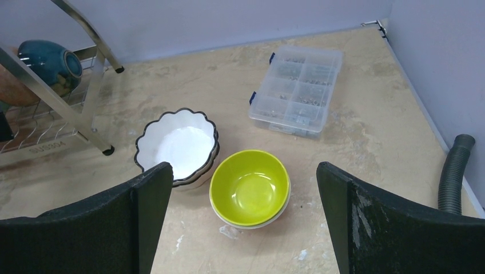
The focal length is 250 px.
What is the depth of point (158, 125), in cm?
44.2
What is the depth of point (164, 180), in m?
0.134
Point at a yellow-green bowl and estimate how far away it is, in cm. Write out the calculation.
Pixel: (250, 182)
Opposite edges: (246, 225), (252, 150)
Apparent span = sqrt((252 - 246)^2 + (225 - 150)^2) = 75 px
Actual span: about 10.9 cm
Depth = focal length * actual span / apparent span = 250 * 10.9 / 75 = 36.3 cm
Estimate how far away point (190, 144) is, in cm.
44.8
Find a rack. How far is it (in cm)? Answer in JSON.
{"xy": [51, 125], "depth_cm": 57.9}
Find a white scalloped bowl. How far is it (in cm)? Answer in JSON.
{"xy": [177, 141], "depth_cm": 45.4}
